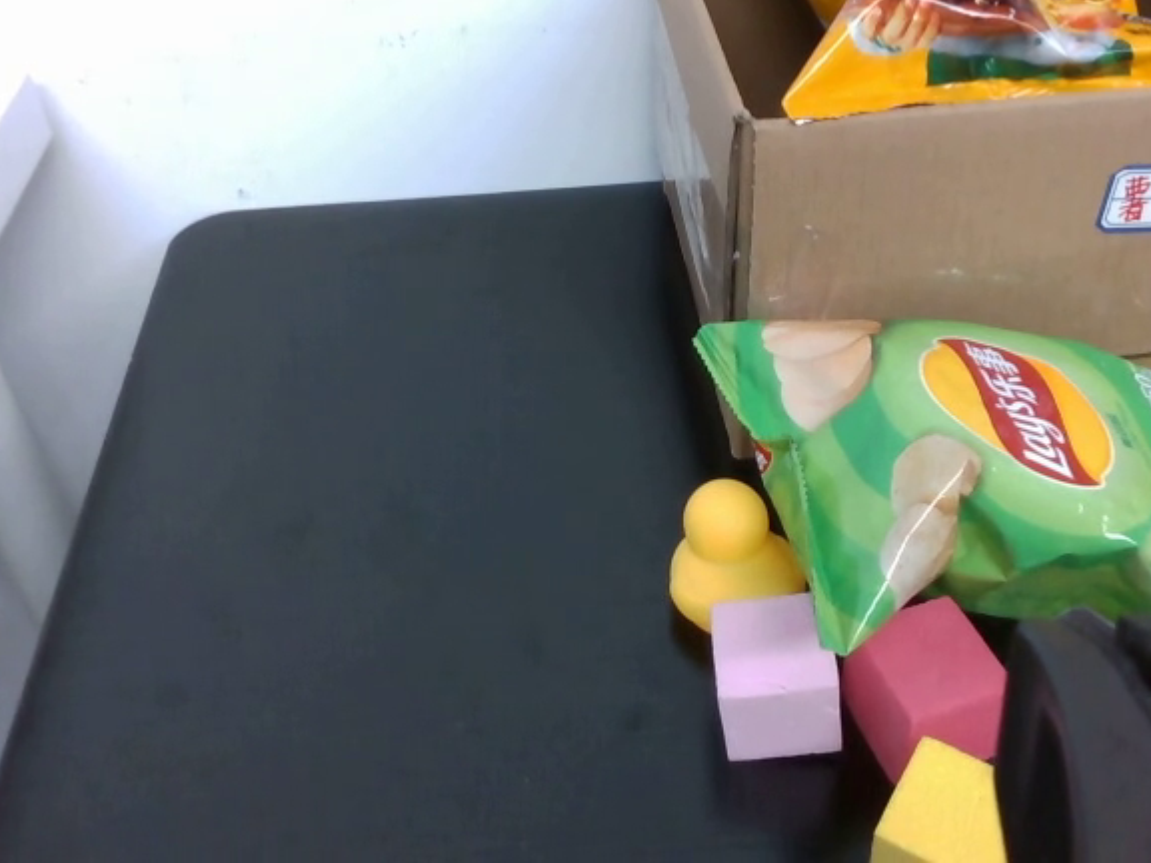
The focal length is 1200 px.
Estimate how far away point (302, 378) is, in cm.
53.4
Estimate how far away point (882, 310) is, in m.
0.432
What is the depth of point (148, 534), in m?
0.463
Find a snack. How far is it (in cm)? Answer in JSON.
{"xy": [1022, 474], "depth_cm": 35.6}
